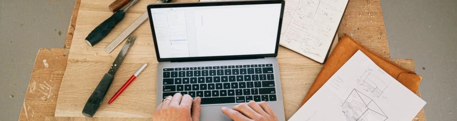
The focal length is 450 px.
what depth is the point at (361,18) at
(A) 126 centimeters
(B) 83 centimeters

A

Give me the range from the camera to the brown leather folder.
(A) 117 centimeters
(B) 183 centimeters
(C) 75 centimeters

A

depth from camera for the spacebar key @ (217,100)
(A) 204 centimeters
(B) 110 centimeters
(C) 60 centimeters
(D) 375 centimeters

B

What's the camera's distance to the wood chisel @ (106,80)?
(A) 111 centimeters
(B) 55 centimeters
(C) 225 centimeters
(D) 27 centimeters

A

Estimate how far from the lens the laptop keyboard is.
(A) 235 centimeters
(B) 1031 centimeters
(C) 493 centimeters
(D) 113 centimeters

D

